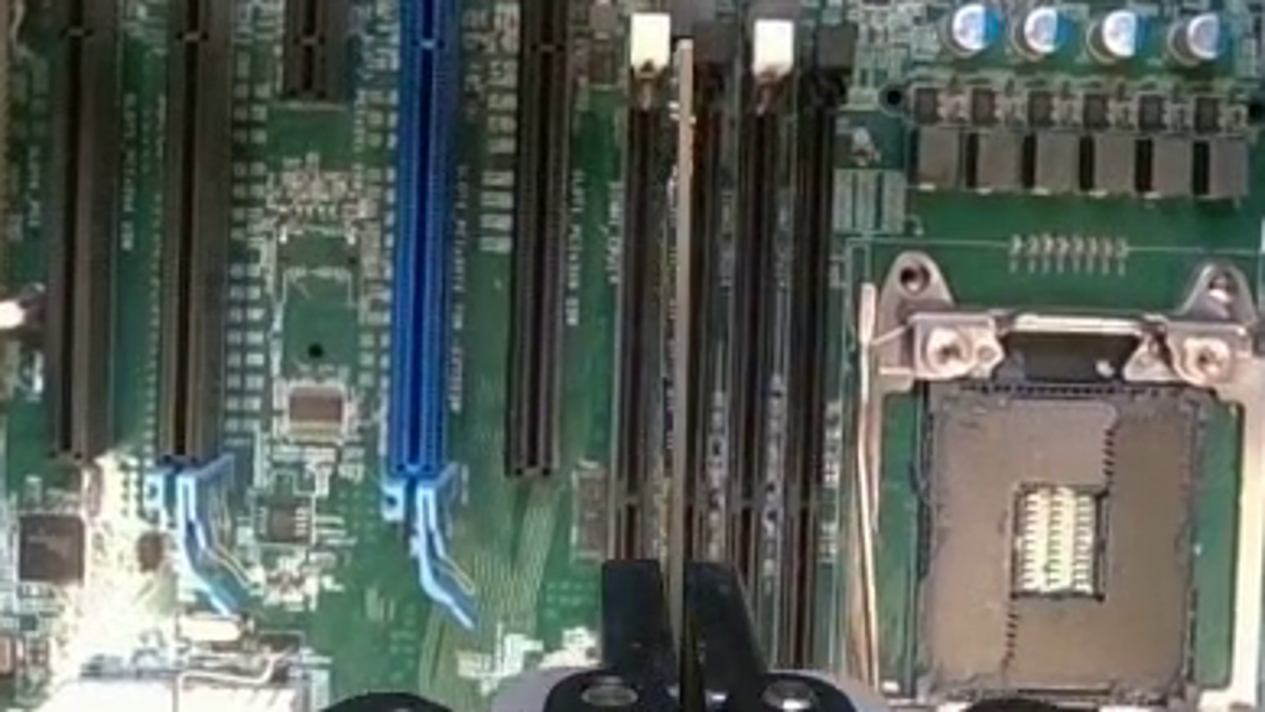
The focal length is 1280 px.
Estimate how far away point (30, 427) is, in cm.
23.3
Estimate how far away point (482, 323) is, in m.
0.233
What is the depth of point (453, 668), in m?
0.233
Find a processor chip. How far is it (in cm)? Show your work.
Location: (1065, 489)
Endpoints: (931, 541), (1191, 548)
Size in pixels = sqrt((1191 - 931)^2 + (548 - 541)^2) = 260 px
Physical size: about 4.8 cm
Distance from the camera = focal length * physical size / size in pixels = 1280 * 4.8 / 260 = 23.6 cm
